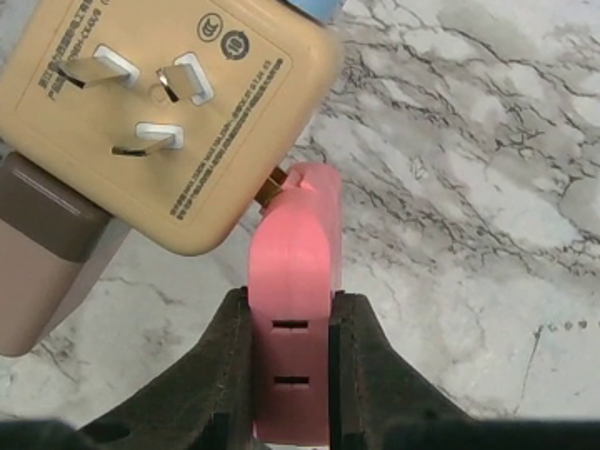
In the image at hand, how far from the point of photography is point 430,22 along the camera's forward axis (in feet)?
1.03

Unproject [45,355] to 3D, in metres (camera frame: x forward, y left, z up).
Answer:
(0.286, 0.109, -0.056)

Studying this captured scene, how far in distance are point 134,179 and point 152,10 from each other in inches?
1.31

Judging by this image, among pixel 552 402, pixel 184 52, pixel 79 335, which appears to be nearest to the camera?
pixel 184 52

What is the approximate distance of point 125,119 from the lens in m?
0.13

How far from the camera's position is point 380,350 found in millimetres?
105

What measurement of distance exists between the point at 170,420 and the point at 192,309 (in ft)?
0.71

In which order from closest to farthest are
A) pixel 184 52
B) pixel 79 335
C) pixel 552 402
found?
pixel 184 52, pixel 79 335, pixel 552 402

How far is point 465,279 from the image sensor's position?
0.31 m

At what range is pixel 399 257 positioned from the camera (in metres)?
0.31

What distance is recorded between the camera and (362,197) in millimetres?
305

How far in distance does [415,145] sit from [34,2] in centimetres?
18.4

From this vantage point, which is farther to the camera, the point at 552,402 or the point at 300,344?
the point at 552,402

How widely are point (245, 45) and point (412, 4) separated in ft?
0.69

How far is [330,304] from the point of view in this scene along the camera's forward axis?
0.13 metres

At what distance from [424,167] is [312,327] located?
0.644ft

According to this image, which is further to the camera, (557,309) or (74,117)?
(557,309)

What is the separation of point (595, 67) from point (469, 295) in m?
0.13

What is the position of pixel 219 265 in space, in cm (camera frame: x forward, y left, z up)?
(29.6, 3.6, -1.8)

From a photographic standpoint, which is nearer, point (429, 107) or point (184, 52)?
point (184, 52)

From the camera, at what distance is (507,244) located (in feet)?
1.02

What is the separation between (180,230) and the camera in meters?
0.14

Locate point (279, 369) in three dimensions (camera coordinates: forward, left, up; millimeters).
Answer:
(129, 4, -28)
